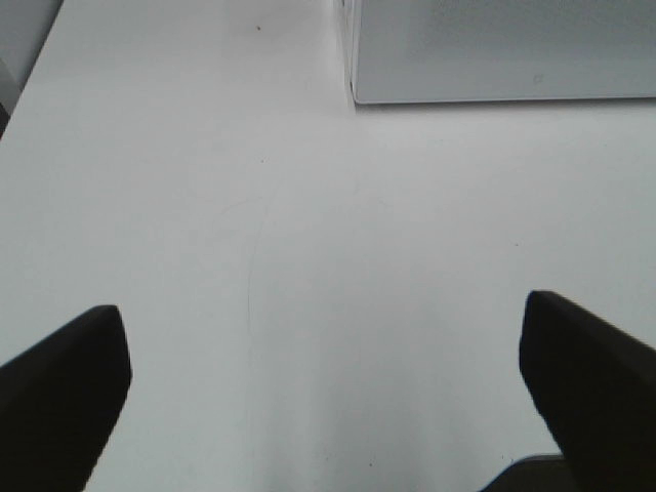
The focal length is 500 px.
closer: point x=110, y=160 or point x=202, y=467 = Point x=202, y=467
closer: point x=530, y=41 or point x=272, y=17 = Point x=530, y=41
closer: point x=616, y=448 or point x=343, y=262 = Point x=616, y=448
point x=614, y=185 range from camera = 0.462 metres
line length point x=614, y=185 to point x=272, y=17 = 0.418 metres
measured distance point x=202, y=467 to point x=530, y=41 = 0.432 metres
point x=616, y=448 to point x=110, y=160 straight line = 0.476 metres
